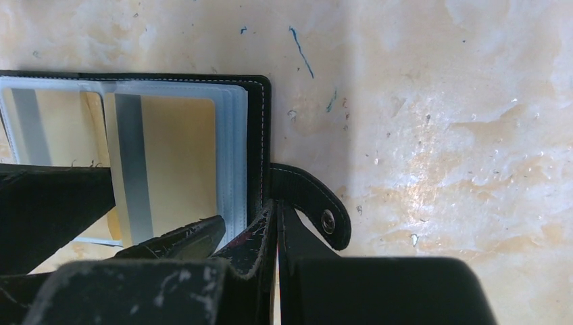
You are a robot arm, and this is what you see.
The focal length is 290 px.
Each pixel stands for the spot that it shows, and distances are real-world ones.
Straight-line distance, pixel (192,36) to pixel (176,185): 73 millimetres.
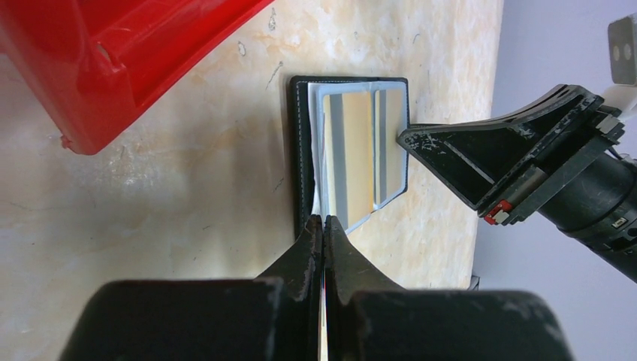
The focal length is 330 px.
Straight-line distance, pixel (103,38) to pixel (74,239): 70 millimetres.
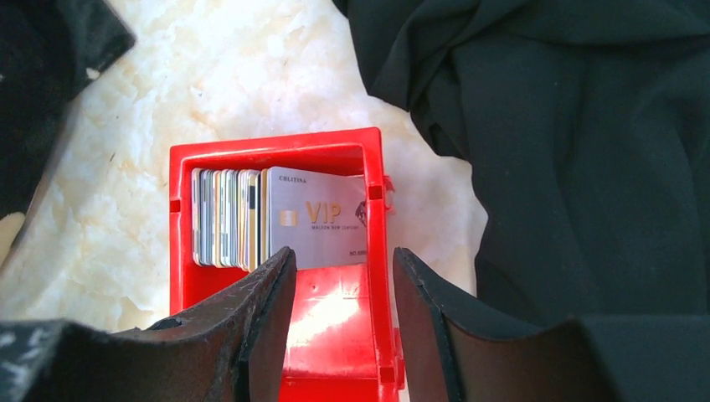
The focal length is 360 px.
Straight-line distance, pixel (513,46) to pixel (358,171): 117 millimetres.
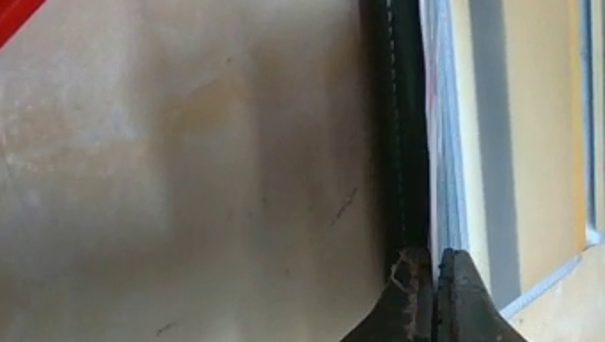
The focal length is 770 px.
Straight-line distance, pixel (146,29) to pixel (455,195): 79 millimetres.
